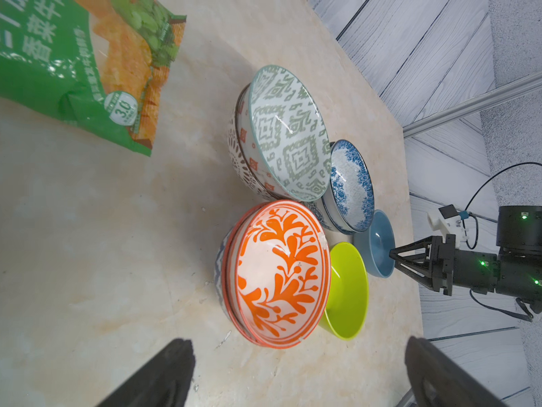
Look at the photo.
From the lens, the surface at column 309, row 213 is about 8 inches away.
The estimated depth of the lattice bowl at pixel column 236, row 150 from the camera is 8 inches.
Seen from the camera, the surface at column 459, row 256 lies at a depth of 12 inches.
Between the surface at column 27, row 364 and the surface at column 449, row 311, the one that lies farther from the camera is the surface at column 449, row 311.
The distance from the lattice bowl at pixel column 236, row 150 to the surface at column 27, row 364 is 7 inches.
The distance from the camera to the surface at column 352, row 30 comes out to 20 inches.
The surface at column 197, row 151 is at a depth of 9 inches.
